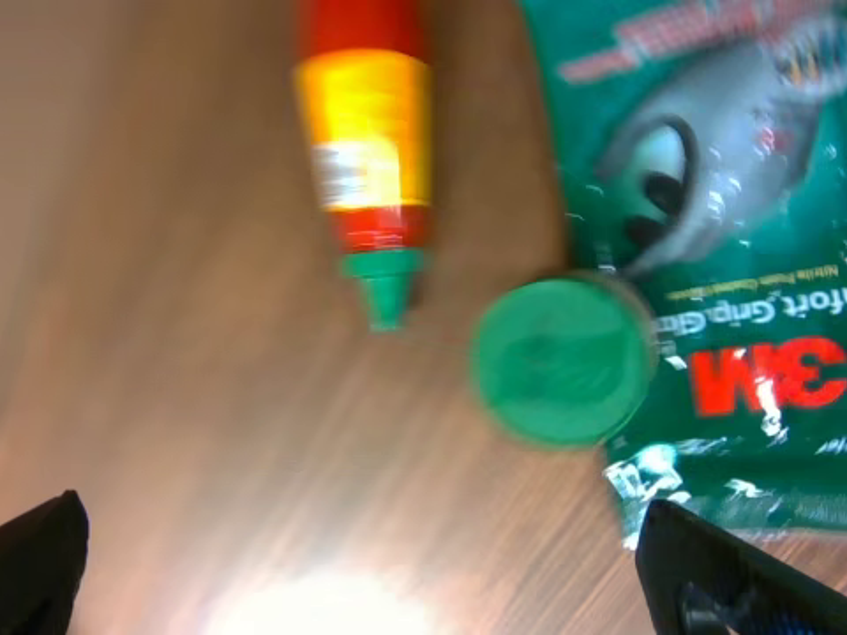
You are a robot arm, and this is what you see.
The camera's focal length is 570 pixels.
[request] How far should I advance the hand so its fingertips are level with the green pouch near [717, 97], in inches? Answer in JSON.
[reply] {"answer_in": 8.3}
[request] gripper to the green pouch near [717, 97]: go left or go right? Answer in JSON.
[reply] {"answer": "right"}
